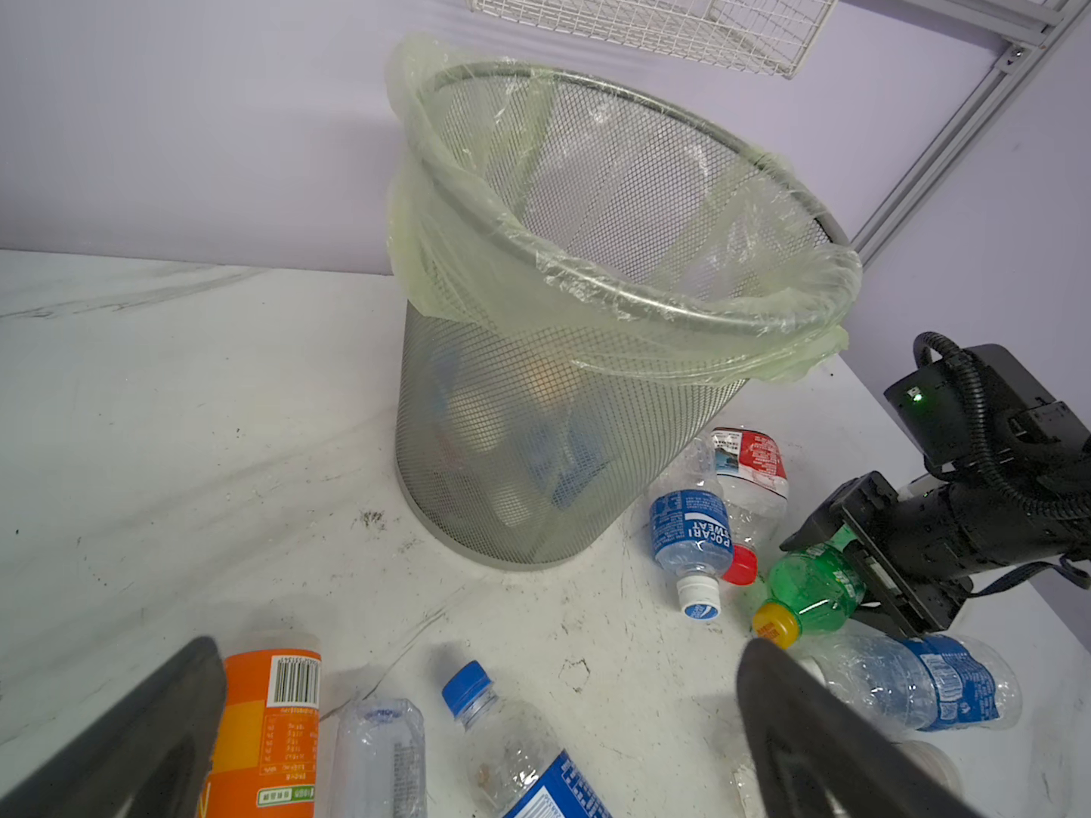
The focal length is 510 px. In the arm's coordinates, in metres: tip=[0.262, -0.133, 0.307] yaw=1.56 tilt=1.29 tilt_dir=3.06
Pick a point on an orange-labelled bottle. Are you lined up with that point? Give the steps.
Orange-labelled bottle: pixel (267, 743)
Spot straight below the gripper: below the image
Offset right in the image: about -0.059 m
Offset up in the image: about 0.037 m
Image right, in the arm's axes = (cos(yaw), sin(yaw)) = (cos(1.56), sin(1.56)) = (0.011, 1.000)
Image up, in the arm's axes = (-sin(yaw), cos(yaw)) = (-1.000, 0.011)
Move = offset right * image right + offset up * image up = -0.059 * (0.011, 1.000) + 0.037 * (-1.000, 0.011) = (-0.038, -0.059) m
Goal = tip + move = (0.262, -0.133) + (-0.038, -0.059) = (0.224, -0.192) m
Length of the move = sqrt((-0.038)^2 + (-0.059)^2) = 0.070 m
Lined up (within 0.02 m)? 0.070 >= 0.02, so no
